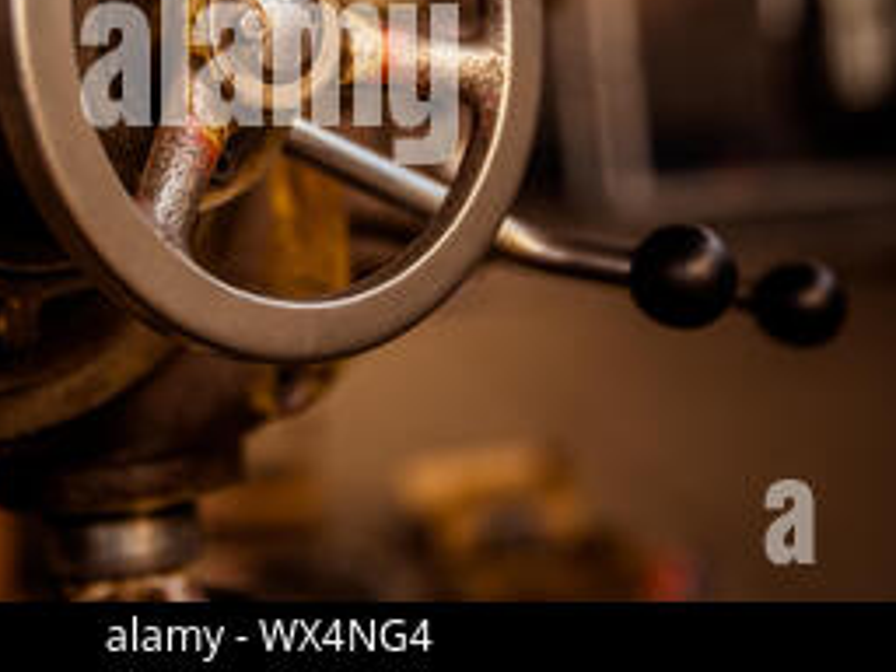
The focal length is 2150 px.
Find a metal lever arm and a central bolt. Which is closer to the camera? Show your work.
Metal lever arm: at (652, 267), depth ~ 73.3 cm
Central bolt: at (281, 22), depth ~ 63.9 cm
Comparison: 63.9 < 73.3
Closer to the camera: central bolt
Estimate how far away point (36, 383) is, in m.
0.754
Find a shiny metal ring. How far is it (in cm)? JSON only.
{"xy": [50, 19], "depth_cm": 58.5}
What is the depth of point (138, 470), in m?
0.793
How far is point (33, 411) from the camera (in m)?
0.753
